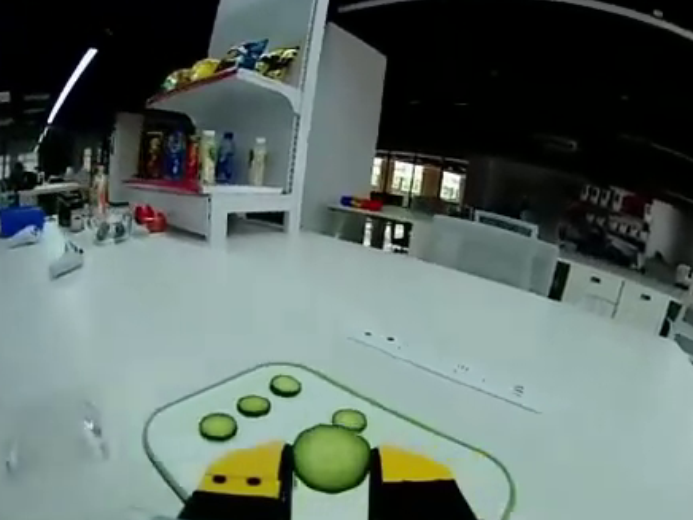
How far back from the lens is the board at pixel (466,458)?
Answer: 24.7 centimetres
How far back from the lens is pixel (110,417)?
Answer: 22.6 centimetres
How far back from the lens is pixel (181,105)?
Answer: 121.1 centimetres
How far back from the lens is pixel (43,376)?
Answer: 24.1 centimetres
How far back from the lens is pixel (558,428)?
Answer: 29.2 centimetres
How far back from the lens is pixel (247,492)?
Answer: 6.9 centimetres
